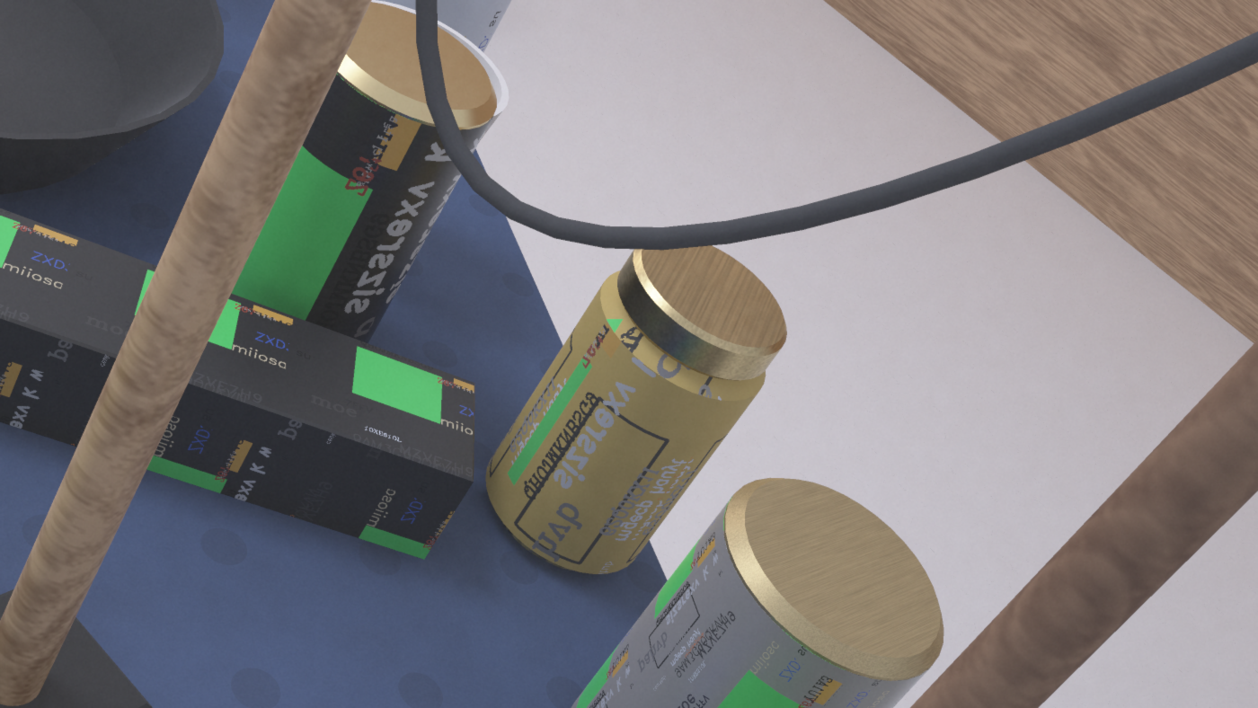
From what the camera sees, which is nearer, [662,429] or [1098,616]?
[1098,616]

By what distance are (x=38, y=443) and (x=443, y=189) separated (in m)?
0.15

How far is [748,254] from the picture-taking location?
2.24 meters

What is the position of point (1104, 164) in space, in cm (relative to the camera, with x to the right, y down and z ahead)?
(88.0, -35.0, 302.6)

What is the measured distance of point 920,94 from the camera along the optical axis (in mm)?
3082

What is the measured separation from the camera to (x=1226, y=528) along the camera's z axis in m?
2.35

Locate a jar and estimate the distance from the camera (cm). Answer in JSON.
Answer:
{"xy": [634, 406], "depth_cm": 53.2}

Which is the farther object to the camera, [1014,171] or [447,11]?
[1014,171]

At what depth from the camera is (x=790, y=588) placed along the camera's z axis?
1.467 feet

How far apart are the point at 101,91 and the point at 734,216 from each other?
66.96 inches

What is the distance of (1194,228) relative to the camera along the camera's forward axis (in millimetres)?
2977

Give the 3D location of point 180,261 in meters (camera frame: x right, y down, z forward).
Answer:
(-0.092, -0.019, 0.335)

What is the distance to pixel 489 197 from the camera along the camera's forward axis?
0.970 feet

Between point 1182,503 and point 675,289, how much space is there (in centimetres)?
30.4

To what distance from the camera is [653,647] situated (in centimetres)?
47.6

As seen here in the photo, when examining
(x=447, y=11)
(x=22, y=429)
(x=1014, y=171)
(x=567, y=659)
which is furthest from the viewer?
(x=1014, y=171)

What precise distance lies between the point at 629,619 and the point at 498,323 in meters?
0.15

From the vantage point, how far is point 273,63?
30.8 centimetres
